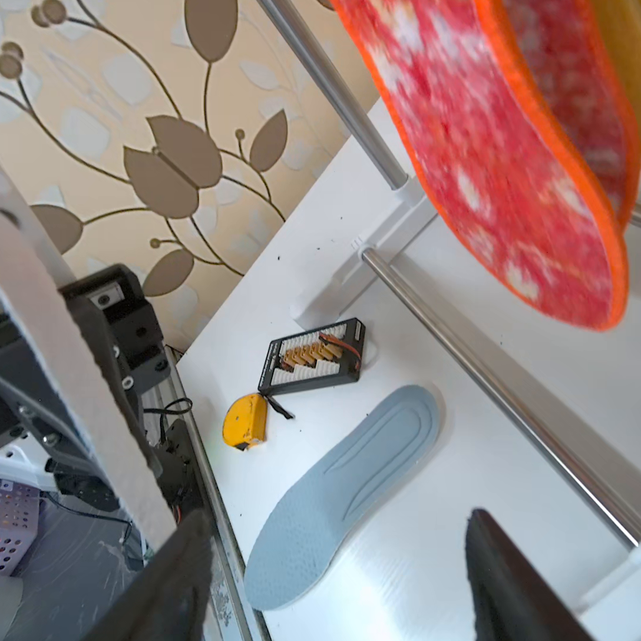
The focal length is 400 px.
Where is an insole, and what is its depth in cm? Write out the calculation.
Location: (377, 454)
Endpoints: (248, 600), (426, 390)
Span in pixels = √((426 - 248)² + (600 - 390)²) = 275 px
Real span ≈ 24.8 cm
Depth = focal length · real span / span in pixels = 400 · 24.8 / 275 = 36.1 cm
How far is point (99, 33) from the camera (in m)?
0.564
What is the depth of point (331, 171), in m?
0.694
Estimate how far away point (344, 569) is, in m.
0.329
